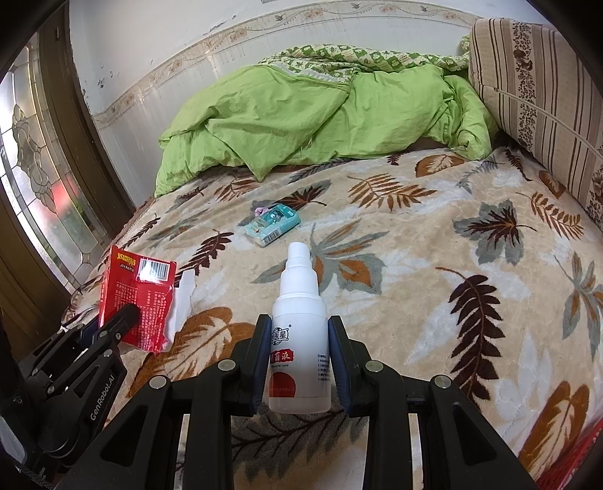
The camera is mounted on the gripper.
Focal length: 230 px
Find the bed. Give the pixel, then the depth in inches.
column 452, row 233, 9.9 inches
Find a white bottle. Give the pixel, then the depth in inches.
column 300, row 339, 4.0 inches
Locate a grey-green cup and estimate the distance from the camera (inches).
I can't spot any grey-green cup.
